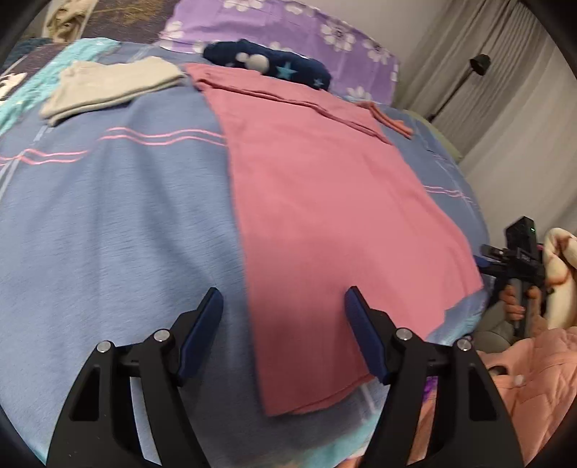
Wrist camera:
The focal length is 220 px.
* **the point at (225, 64) depth estimate (m):** 0.446
* **which farther the point at (146, 266) or the point at (187, 219):** point at (187, 219)
* **the point at (295, 222) distance from lens (m):** 0.156
* **more remote of the point at (214, 255) and the point at (322, 160):** point at (322, 160)
